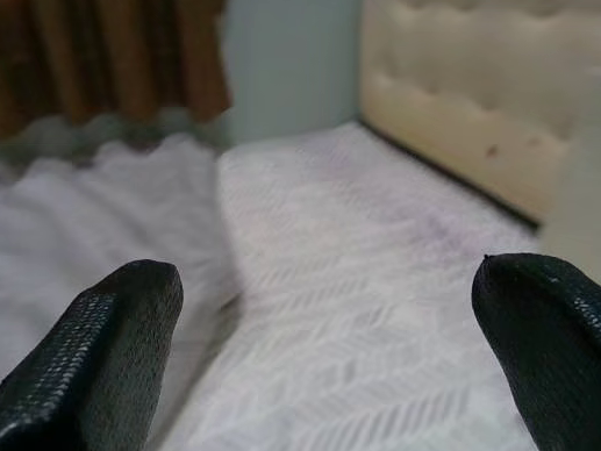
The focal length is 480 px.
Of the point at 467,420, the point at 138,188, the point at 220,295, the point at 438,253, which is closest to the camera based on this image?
the point at 467,420

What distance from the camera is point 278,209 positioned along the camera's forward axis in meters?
0.845

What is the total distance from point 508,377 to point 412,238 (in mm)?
655

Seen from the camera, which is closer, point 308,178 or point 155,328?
point 155,328

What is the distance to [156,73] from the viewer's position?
38.12 inches

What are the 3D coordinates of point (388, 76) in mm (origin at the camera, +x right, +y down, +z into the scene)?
(191, -323, 1025)

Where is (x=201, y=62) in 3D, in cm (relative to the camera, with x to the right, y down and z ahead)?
(-20.0, -32.9, 95.2)

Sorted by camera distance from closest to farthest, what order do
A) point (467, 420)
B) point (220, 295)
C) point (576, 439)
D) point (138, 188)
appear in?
point (576, 439) < point (467, 420) < point (220, 295) < point (138, 188)

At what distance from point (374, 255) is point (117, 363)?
643mm

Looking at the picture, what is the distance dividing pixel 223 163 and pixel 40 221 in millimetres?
392

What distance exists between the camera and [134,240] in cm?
71.5

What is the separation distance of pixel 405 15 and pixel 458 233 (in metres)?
0.466

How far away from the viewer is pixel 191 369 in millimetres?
478

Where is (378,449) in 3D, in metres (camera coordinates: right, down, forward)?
(0.070, 0.203, 0.420)

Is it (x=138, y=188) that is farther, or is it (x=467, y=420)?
(x=138, y=188)

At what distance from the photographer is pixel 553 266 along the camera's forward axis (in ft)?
0.270

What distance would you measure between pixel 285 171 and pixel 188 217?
0.917 ft

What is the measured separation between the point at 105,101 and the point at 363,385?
811 mm

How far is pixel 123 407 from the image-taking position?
0.231 ft

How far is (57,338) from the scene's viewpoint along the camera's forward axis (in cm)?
6.7

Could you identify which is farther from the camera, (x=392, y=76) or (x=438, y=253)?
(x=392, y=76)

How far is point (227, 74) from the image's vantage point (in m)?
1.089

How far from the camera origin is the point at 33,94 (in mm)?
936
